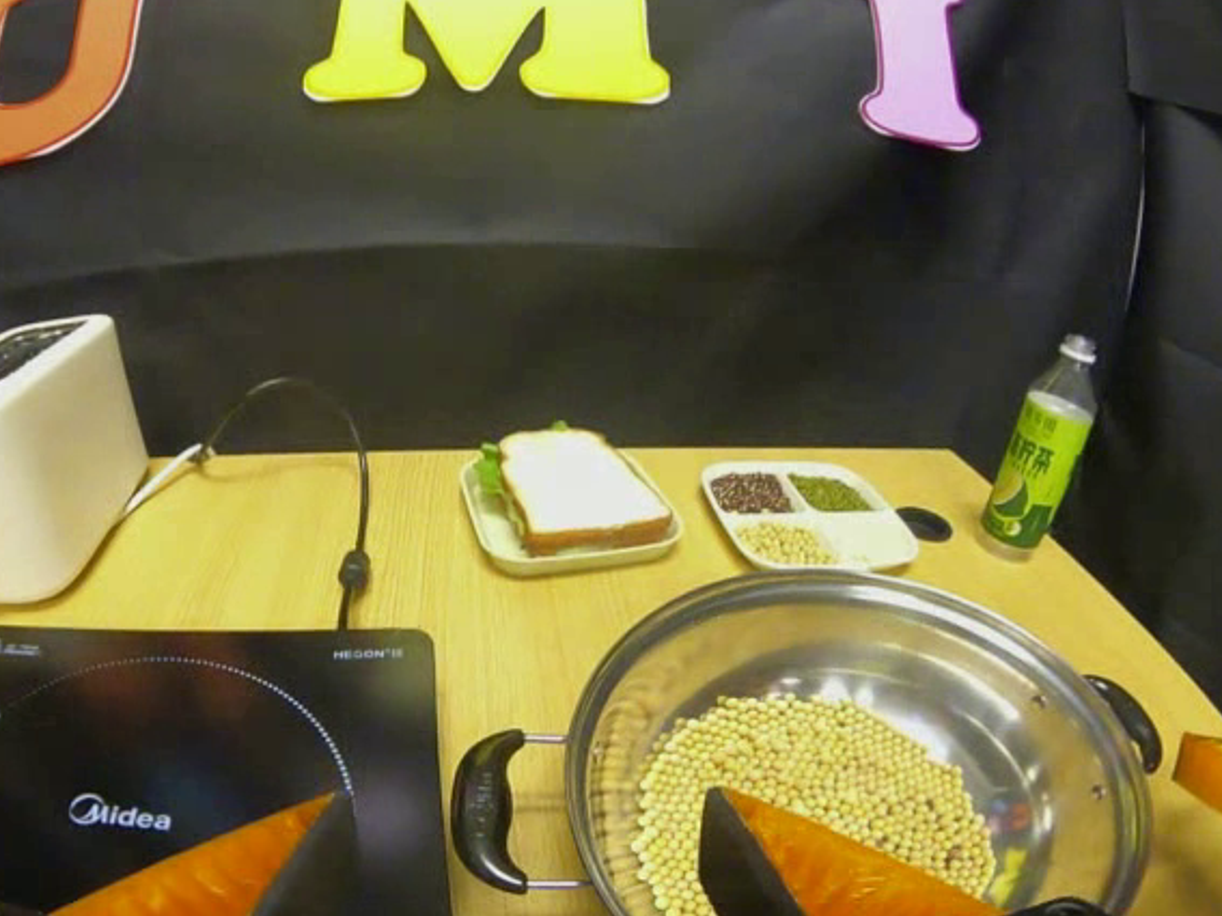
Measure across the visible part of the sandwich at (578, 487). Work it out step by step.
Real size: about 10.8 cm
Edge pixels: (500, 495), (644, 481)
Size in the image = sqrt((644 - 500)^2 + (495 - 481)^2) = 145 px
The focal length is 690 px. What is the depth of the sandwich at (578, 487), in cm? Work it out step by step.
Distance = focal length * real size / size in the image = 690 * 10.8 / 145 = 51.4 cm
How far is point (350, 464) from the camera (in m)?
0.586
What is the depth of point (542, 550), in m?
0.454
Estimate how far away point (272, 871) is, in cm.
10.6
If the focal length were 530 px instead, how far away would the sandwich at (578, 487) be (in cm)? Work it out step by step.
Distance = focal length * real size / size in the image = 530 * 10.8 / 145 = 39.5 cm
